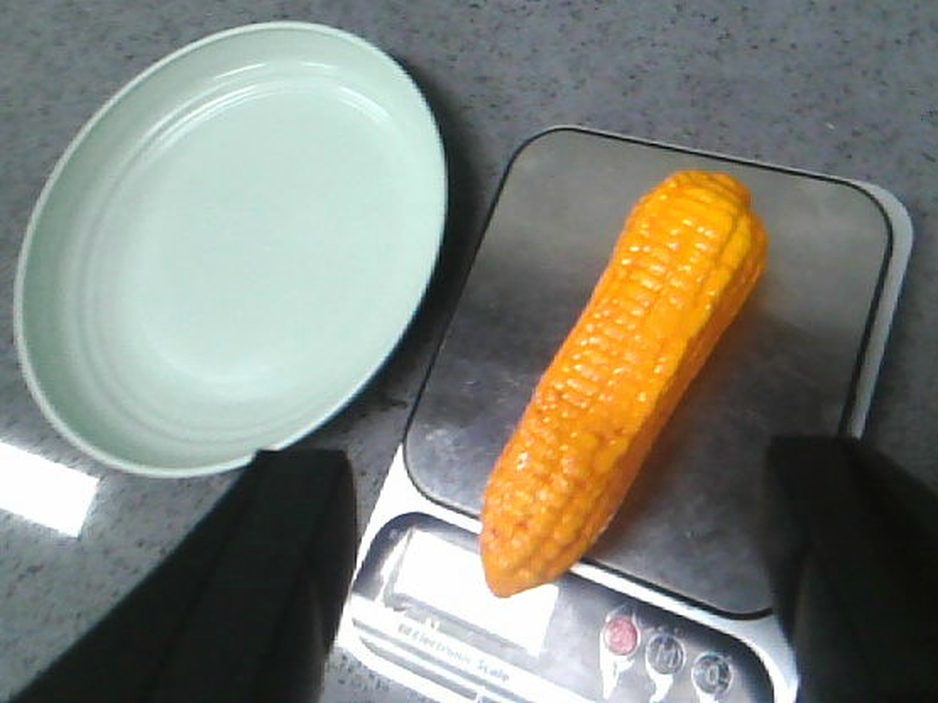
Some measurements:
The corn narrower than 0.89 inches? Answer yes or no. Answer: No.
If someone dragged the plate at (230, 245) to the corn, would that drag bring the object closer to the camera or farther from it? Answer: closer
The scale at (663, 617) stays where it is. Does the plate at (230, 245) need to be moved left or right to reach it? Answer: right
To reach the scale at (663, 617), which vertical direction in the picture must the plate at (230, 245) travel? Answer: down
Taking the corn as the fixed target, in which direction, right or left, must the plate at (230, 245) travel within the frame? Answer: right
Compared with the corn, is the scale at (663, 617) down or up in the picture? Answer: down
